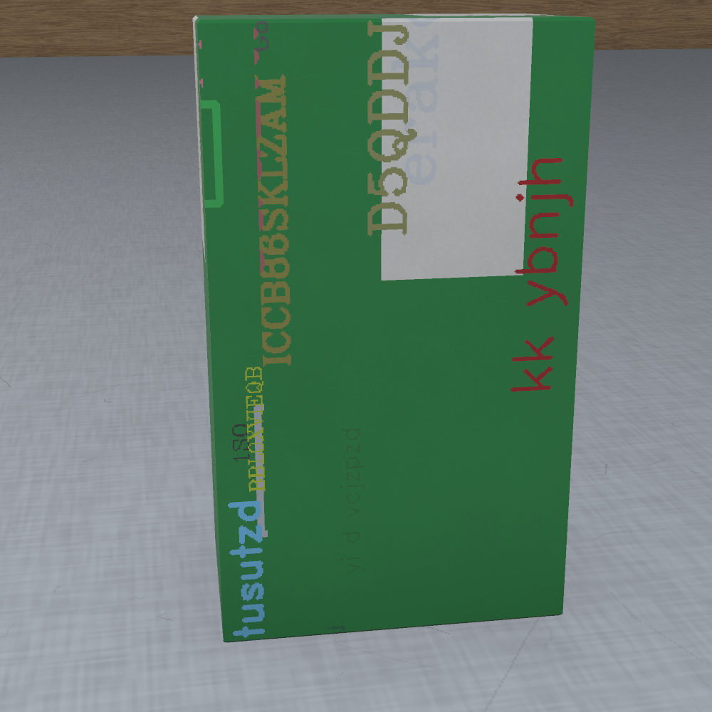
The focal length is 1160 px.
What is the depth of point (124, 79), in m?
2.366
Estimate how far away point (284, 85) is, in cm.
26.4
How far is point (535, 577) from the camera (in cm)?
31.2
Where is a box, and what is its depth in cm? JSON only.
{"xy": [391, 313], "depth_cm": 28.4}
